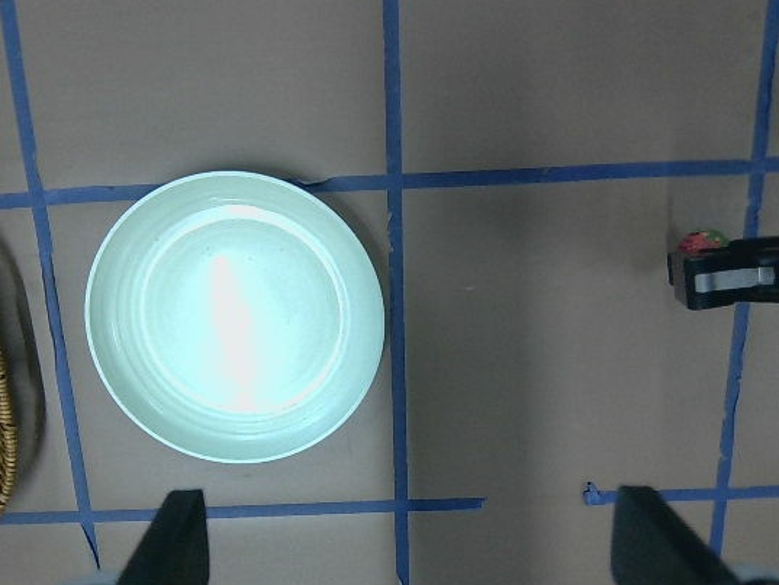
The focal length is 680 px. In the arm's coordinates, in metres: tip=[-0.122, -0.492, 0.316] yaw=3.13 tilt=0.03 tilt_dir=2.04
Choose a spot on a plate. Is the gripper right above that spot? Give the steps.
Plate: at (234, 305)
Going straight down, the gripper lands at: (381, 299)
Gap right in the picture ≈ -0.100 m
Gap up in the picture ≈ -0.005 m
Picture right, in the arm's axes = (cos(yaw), sin(yaw)) = (cos(3.13), sin(3.13)) = (-1.000, 0.012)
Picture up, in the arm's axes = (-sin(yaw), cos(yaw)) = (-0.012, -1.000)
Move = gap right × picture right + gap up × picture up = -0.100 × (-1.000, 0.012) + (-0.005) × (-0.012, -1.000) = (0.100, 0.004) m
New position = tip + move = (-0.122, -0.492) + (0.100, 0.004) = (-0.022, -0.488) m
Distance to move = √(0.100² + 0.004²) = 0.100 m
Lined up (within 0.02 m)? 0.100 ≥ 0.02, so no
